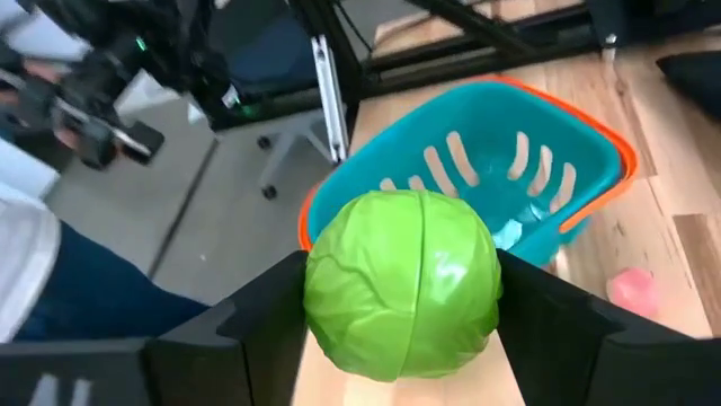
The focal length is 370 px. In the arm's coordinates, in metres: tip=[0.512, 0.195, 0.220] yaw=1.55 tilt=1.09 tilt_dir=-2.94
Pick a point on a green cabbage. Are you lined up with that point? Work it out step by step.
Green cabbage: at (402, 281)
Spot straight below the gripper: (401, 265)
Error right in the picture ≈ 0.006 m
Error up in the picture ≈ -0.017 m
Picture right, in the arm's axes = (cos(yaw), sin(yaw)) = (cos(1.55), sin(1.55)) = (0.021, 1.000)
Picture up, in the arm's axes = (-sin(yaw), cos(yaw)) = (-1.000, 0.021)
Move = error right · picture right + error up · picture up = 0.006 · (0.021, 1.000) + (-0.017) · (-1.000, 0.021) = (0.017, 0.006) m
New position = tip + move = (0.512, 0.195) + (0.017, 0.006) = (0.529, 0.201) m
Length of the move = √(0.017² + 0.006²) = 0.018 m
Lined up (within 0.02 m)? 0.018 < 0.02, so yes
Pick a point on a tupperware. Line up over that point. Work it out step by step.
Tupperware: at (586, 134)
Spot straight below the gripper: (401, 265)
Error right in the picture ≈ 0.106 m
Error up in the picture ≈ 0.150 m
Picture right, in the arm's axes = (cos(yaw), sin(yaw)) = (cos(1.55), sin(1.55)) = (0.021, 1.000)
Picture up, in the arm's axes = (-sin(yaw), cos(yaw)) = (-1.000, 0.021)
Move = error right · picture right + error up · picture up = 0.106 · (0.021, 1.000) + 0.150 · (-1.000, 0.021) = (-0.148, 0.109) m
New position = tip + move = (0.512, 0.195) + (-0.148, 0.109) = (0.364, 0.304) m
Length of the move = √((-0.148)² + 0.109²) = 0.184 m
Lined up before moving (within 0.02 m)? 0.184 ≥ 0.02, so no
